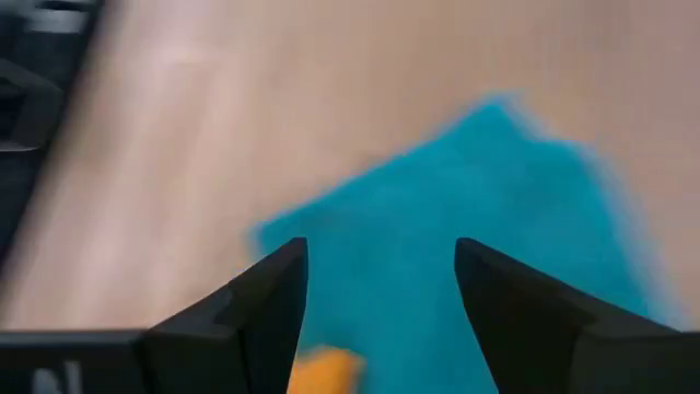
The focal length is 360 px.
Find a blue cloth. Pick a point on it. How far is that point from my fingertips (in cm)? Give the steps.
Where the fingertips would meet: at (386, 258), depth ~ 10.9 cm
Blue cloth: at (499, 186), depth ~ 15.4 cm
Ahead = object depth - fingertip depth = 15.4 - 10.9 = 4.5 cm
Right of the fingertips ~ 5.4 cm
Down from the fingertips ~ -2.3 cm
Total distance = sqrt(ahead**2 + right**2 + down**2) = sqrt(4.5**2 + 5.4**2 + (-2.3)**2) = 7.4 cm
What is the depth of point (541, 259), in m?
0.144
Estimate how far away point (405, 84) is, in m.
0.175
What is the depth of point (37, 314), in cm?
20.1
